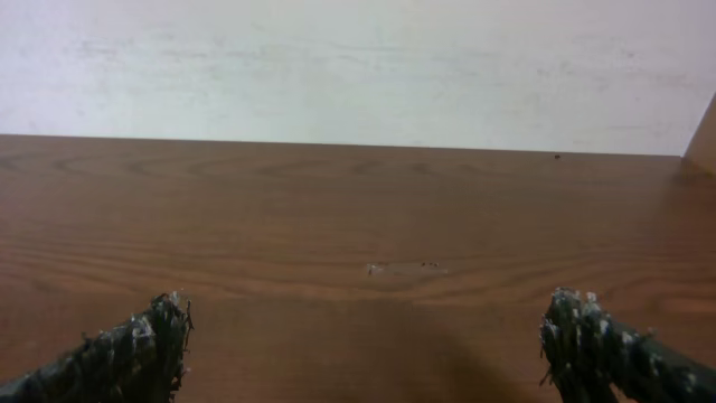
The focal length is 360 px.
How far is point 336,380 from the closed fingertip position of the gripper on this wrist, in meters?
0.188

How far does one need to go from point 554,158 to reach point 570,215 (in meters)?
0.176

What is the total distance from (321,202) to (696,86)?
0.603 meters

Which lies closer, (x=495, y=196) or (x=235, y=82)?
(x=495, y=196)

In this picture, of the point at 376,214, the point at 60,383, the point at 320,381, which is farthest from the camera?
the point at 376,214

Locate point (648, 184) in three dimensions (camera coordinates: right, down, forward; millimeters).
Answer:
(429, -23, 525)

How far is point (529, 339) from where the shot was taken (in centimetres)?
29.1

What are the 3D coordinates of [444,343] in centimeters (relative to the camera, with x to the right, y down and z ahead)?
(7.1, 11.3, 28.6)

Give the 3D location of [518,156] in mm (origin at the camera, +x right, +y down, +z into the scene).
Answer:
(268, -72, 591)

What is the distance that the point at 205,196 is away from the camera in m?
0.463

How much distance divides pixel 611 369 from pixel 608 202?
19.84 inches

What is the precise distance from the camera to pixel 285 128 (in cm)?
59.9

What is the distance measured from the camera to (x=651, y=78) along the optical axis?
54.9cm

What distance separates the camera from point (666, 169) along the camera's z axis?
56.6 cm

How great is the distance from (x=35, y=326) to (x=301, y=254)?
8.79 inches

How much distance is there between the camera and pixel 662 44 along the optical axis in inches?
20.71

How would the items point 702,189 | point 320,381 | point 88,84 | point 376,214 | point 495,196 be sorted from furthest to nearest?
point 88,84 → point 702,189 → point 495,196 → point 376,214 → point 320,381

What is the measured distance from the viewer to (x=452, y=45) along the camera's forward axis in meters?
0.532

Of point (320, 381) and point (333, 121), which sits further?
point (333, 121)

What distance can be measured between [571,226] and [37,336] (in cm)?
53.1

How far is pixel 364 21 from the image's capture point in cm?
52.0

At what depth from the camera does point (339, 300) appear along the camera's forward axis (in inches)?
12.65

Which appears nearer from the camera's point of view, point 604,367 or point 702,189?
point 604,367

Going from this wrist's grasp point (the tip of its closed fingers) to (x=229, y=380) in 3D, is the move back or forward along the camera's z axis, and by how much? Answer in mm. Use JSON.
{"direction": "forward", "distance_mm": 161}

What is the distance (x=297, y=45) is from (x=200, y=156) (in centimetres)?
22.4

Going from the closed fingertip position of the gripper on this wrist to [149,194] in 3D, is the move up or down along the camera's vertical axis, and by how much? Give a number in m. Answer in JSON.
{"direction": "up", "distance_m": 0.042}

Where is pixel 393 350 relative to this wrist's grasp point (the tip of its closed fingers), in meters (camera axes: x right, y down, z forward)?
(0.030, 0.081, 0.184)
